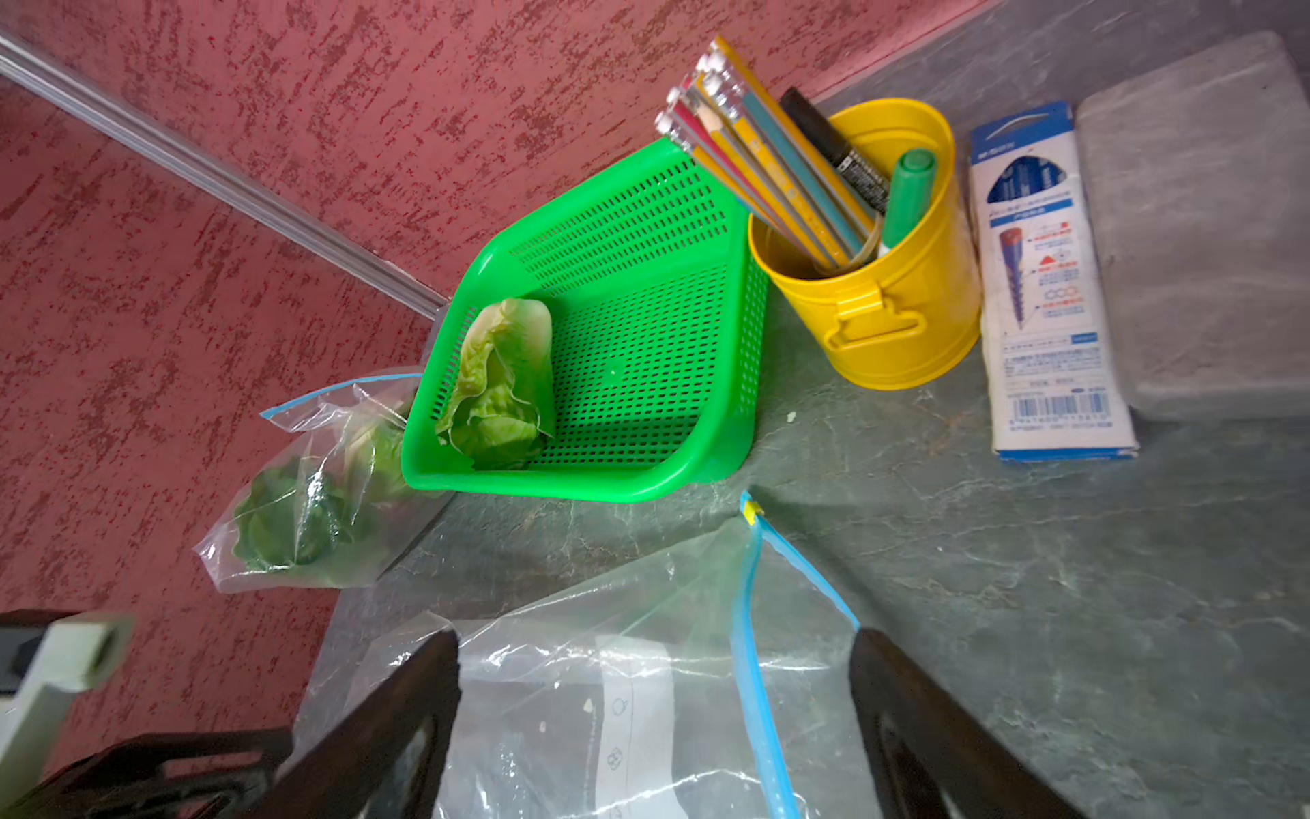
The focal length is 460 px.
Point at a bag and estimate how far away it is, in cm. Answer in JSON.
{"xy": [325, 519], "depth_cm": 44.4}
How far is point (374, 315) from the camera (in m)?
0.786
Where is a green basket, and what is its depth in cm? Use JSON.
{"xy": [643, 274], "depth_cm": 46.3}
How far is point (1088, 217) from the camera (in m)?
0.232
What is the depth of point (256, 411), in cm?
64.5
